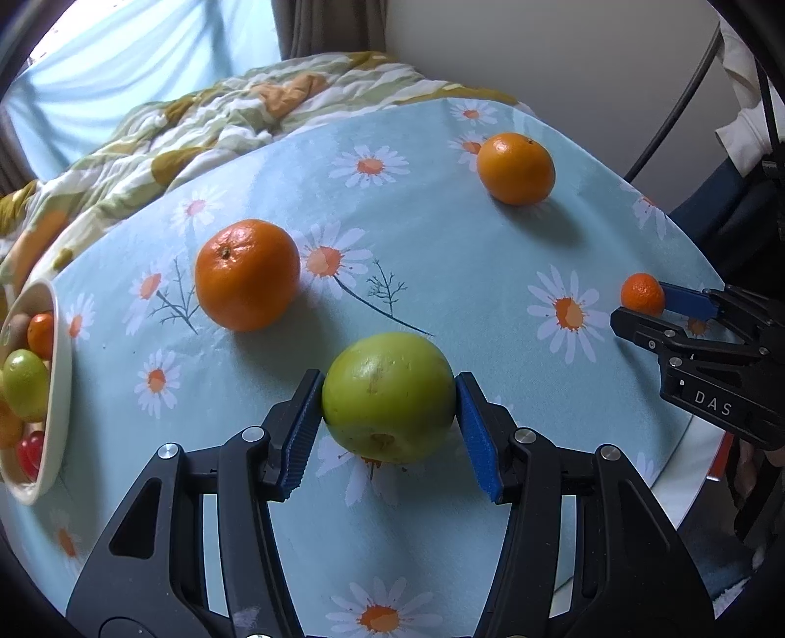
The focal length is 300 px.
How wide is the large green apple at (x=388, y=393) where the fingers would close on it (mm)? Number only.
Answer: 47
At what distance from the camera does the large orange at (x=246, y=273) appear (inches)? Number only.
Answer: 4.9
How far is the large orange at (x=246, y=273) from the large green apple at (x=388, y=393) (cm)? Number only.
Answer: 8.1
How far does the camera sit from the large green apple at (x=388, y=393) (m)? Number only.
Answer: 0.093
